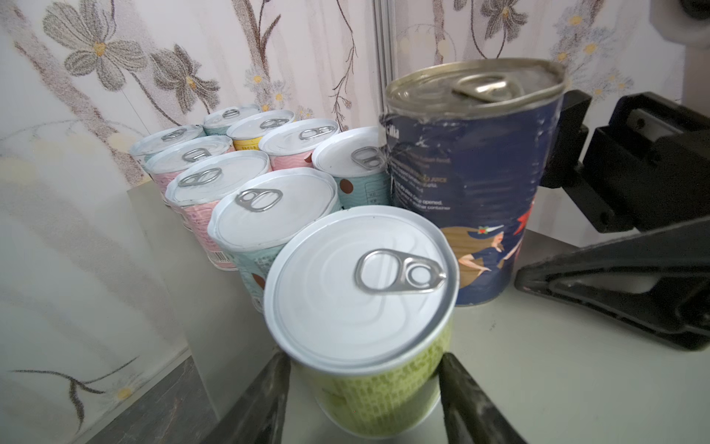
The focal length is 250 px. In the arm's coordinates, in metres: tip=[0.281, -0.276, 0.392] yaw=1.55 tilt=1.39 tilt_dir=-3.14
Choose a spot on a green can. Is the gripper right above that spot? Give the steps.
Green can: at (365, 307)
Where the gripper would land: (361, 362)
Error right in the image: about 0.005 m
Error up in the image: about 0.005 m
Image right, in the arm's axes = (cos(yaw), sin(yaw)) = (cos(1.55), sin(1.55)) = (0.021, 1.000)
Image up, in the arm's axes = (-sin(yaw), cos(yaw)) = (-1.000, 0.021)
Move = error right * image right + error up * image up = 0.005 * (0.021, 1.000) + 0.005 * (-1.000, 0.021) = (-0.005, 0.005) m
Target = tip + move = (0.281, -0.276) + (-0.005, 0.005) = (0.276, -0.271) m
Distance to move = sqrt((-0.005)^2 + 0.005^2) = 0.007 m
Lined up (within 0.02 m)? 0.007 < 0.02, so yes
